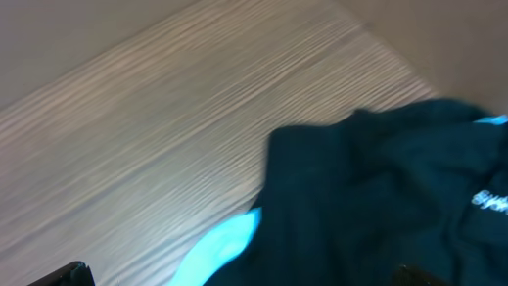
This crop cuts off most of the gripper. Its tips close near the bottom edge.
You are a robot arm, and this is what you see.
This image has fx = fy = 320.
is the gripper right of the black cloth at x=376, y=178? No
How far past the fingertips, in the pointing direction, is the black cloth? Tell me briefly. The black cloth is 0.203 m ahead.
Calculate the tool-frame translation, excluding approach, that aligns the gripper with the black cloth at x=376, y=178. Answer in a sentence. The gripper should go 0.131 m to the right and 0.071 m down.
